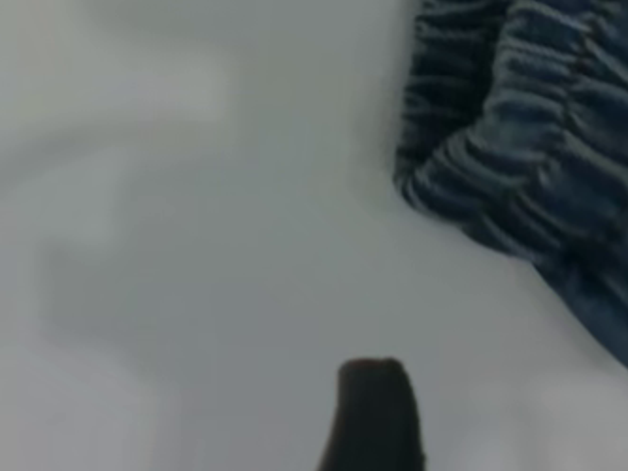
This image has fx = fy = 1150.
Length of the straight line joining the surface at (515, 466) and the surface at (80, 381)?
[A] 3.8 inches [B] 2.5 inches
A
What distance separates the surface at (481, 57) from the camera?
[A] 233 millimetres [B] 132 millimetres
A
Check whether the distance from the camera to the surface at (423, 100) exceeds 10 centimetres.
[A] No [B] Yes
B
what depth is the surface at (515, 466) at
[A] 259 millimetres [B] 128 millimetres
A
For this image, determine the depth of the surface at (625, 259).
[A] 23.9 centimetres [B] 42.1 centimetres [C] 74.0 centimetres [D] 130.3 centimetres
A
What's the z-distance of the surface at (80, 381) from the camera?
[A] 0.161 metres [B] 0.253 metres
B
